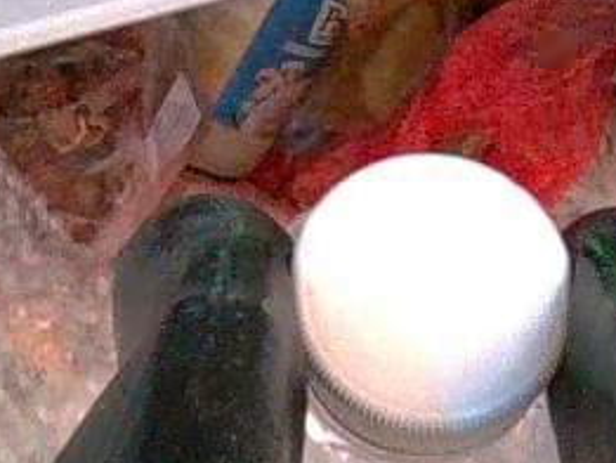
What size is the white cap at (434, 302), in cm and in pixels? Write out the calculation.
Real span ≈ 2.7 cm
Edges: (420, 157), (449, 451)
Apparent span = sqrt((449 - 420)^2 + (451 - 157)^2) = 295 px
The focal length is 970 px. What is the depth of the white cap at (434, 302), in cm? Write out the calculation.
Distance = focal length * real span / apparent span = 970 * 2.7 / 295 = 8.9 cm
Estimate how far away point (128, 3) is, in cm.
28.6
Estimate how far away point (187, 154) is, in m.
0.42
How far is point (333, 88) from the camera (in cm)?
46.5
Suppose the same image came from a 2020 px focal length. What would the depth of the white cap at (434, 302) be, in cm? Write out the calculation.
Distance = focal length * real span / apparent span = 2020 * 2.7 / 295 = 18.5 cm
